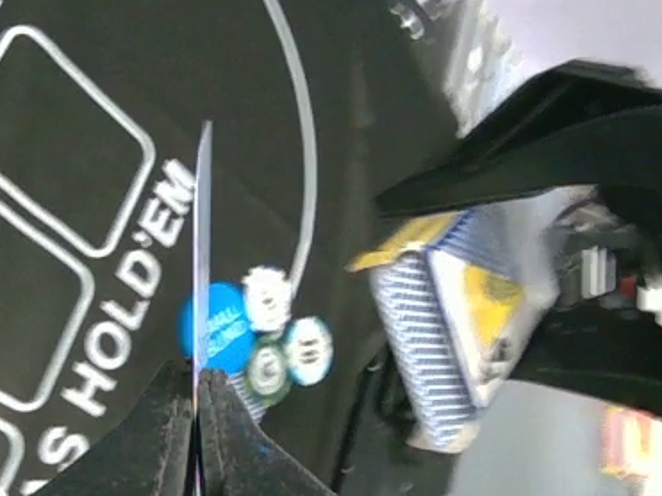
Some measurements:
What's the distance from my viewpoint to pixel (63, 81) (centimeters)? around 34.4 centimetres
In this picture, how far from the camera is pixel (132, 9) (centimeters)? around 38.5 centimetres
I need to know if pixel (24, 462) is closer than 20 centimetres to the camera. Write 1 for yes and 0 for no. 0
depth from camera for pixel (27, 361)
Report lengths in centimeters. around 31.2 centimetres
